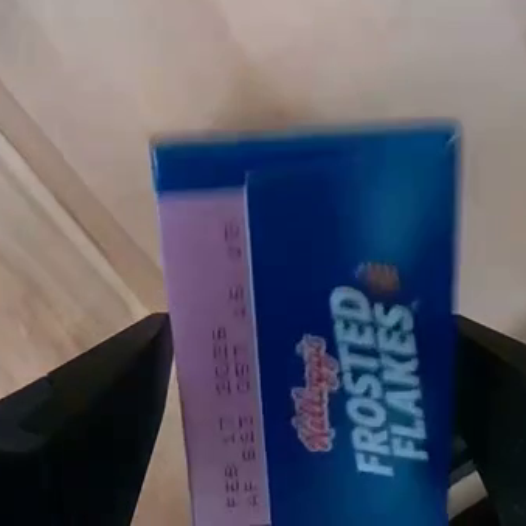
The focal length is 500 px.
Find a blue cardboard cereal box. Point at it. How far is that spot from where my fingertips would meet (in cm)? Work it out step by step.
Where the fingertips would meet: at (312, 339), depth: about 11.0 cm
Blue cardboard cereal box: at (309, 214), depth: about 7.2 cm
Forward = object depth - fingertip depth = 7.2 - 11.0 = -3.8 cm
Right of the fingertips: about -0.4 cm
Down from the fingertips: about -2.4 cm
Total distance = sqrt(forward^2 + right^2 + down^2) = sqrt((-3.8)^2 + (-0.4)^2 + (-2.4)^2) = 4.5 cm
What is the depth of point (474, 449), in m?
0.092
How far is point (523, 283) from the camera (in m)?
0.207
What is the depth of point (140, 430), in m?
0.086
